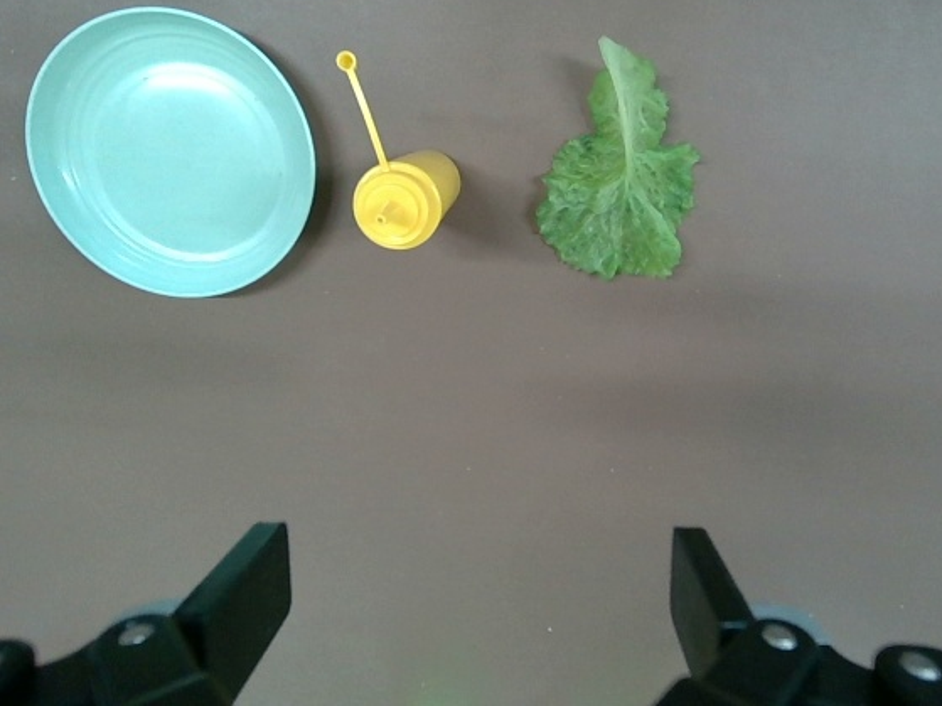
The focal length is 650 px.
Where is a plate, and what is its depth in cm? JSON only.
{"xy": [172, 157], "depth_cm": 46.9}
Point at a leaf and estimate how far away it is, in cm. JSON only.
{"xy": [614, 209], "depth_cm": 47.4}
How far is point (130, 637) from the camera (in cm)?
10.3
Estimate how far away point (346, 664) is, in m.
0.597
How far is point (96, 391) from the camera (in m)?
0.522
